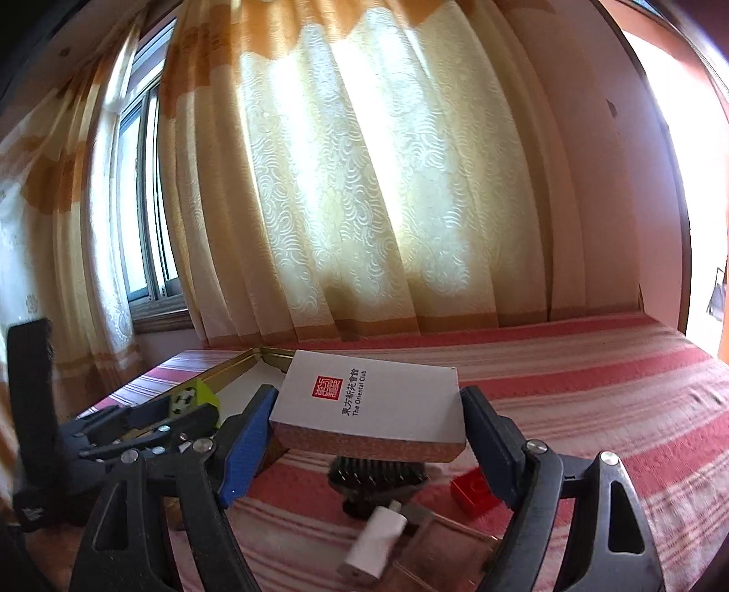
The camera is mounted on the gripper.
(1) Is the camera more than 300 mm away from the green block at x=192, y=396? Return a boolean.
Solution: False
(2) Is the camera more than 100 mm away from the red brick at x=474, y=492? Return a boolean.
Solution: True
(3) Is the camera more than 200 mm away from the white plug at x=373, y=541? Return a boolean.
Solution: False
(4) Is the camera more than 300 mm away from point x=230, y=161? Return a boolean.
Solution: True
(5) Is the camera more than 800 mm away from point x=590, y=321? Return a boolean.
Solution: False
(6) Is the camera more than 200 mm away from the red seal at x=328, y=389? Return a boolean.
Solution: False
(7) Between the red brick at x=474, y=492 and the green block at x=192, y=396, how far is it?
Solution: About 215 mm
